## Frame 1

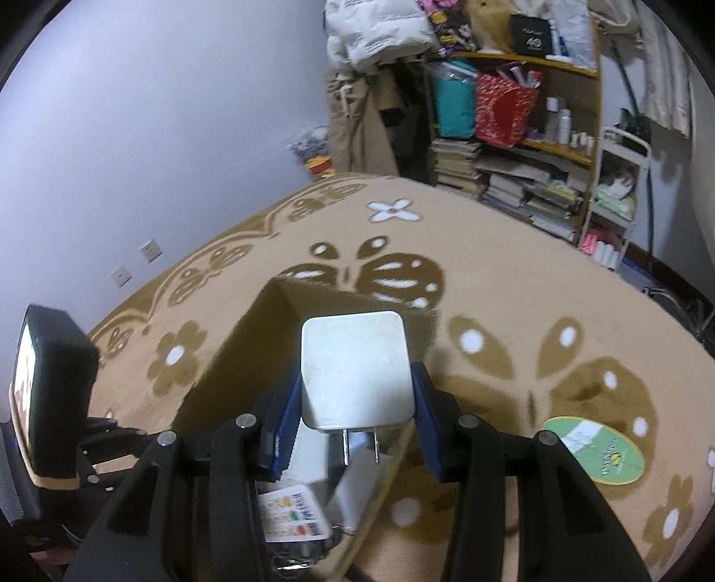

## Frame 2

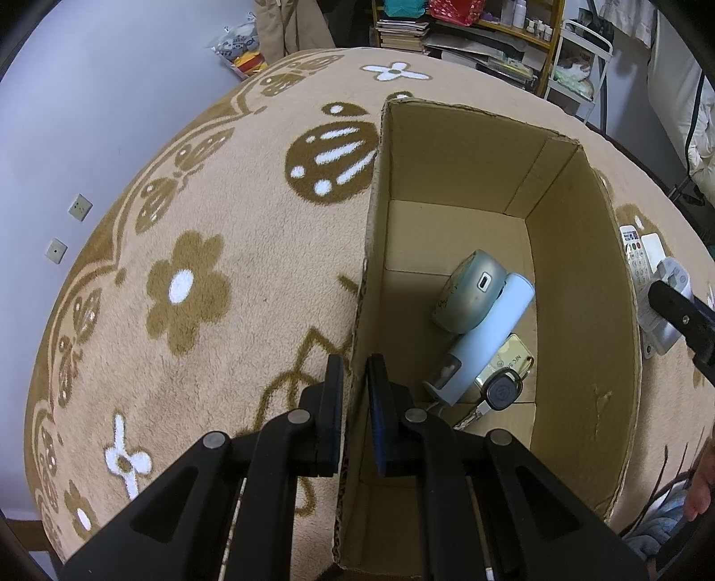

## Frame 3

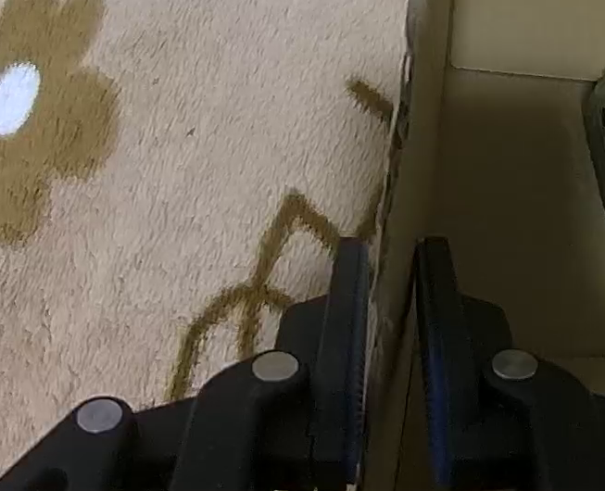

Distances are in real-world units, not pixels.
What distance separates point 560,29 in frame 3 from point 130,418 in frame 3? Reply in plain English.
~7.4 in
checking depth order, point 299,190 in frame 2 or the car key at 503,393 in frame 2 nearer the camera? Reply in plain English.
The car key at 503,393 in frame 2, it seems.
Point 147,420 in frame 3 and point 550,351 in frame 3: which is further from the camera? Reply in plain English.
Looks like point 550,351 in frame 3.
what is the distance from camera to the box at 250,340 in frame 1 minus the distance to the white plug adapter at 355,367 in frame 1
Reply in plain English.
Around 4.1 in deeper.
